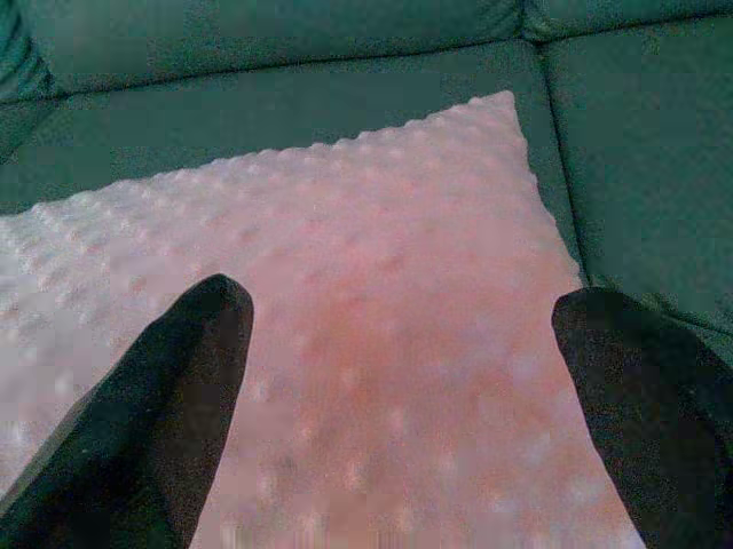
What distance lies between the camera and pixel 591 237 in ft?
1.140

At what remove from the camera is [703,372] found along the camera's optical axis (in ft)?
0.220

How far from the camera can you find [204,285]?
0.311 ft

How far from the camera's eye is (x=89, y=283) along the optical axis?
17.2 cm

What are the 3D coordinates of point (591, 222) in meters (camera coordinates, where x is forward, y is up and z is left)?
(0.357, 0.038, -0.170)

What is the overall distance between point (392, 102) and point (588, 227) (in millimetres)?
236

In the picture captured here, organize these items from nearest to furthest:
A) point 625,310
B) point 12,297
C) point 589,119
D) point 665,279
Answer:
point 625,310 → point 12,297 → point 665,279 → point 589,119

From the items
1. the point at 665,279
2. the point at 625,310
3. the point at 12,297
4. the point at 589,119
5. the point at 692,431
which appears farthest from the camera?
the point at 589,119

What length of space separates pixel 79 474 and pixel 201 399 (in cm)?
2.1

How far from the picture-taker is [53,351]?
0.150m

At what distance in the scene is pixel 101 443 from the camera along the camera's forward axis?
0.057 meters

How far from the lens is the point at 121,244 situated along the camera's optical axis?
0.613ft

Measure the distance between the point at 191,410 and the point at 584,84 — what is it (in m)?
0.501

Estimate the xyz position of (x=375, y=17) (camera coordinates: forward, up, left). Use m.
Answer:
(0.504, 0.276, -0.005)

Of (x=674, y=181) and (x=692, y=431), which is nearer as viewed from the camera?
(x=692, y=431)

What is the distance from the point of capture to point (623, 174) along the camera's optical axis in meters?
0.385

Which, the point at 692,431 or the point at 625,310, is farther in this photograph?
the point at 625,310

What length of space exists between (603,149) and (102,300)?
0.401 metres

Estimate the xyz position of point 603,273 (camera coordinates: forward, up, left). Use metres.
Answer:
(0.327, -0.002, -0.163)

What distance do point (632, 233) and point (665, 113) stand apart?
0.511 ft

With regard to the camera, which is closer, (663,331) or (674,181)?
(663,331)

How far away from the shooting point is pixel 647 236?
1.130ft
